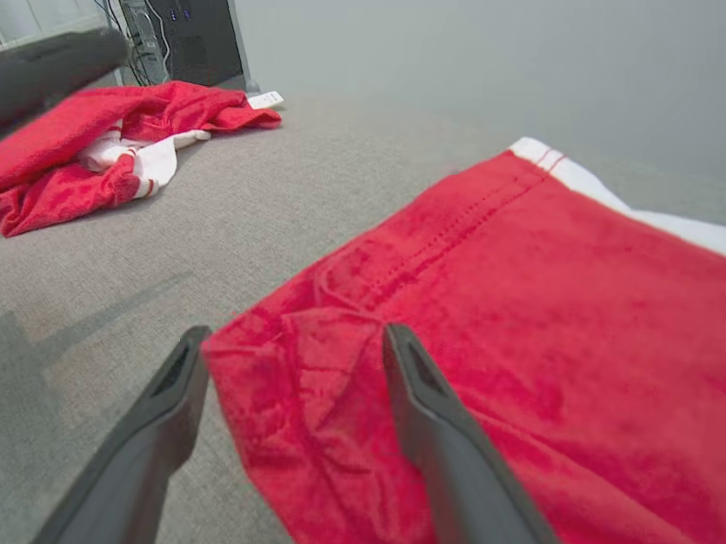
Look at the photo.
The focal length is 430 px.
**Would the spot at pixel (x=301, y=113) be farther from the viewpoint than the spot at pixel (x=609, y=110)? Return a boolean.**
false

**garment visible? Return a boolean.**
true

